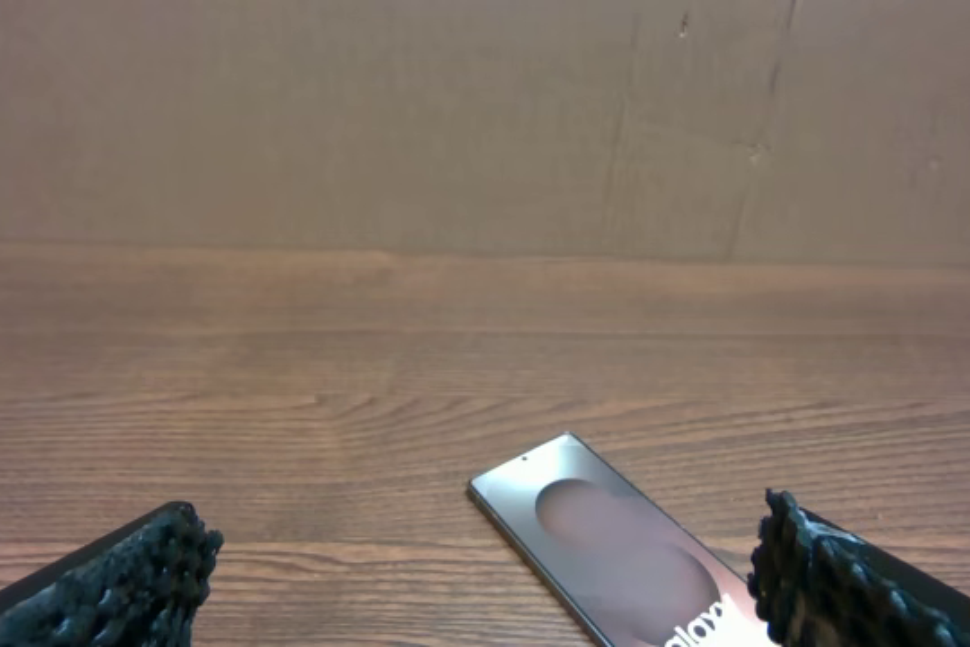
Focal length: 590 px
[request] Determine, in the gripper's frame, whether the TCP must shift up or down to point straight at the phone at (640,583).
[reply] down
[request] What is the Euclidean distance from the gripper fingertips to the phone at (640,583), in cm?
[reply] 22.1 cm
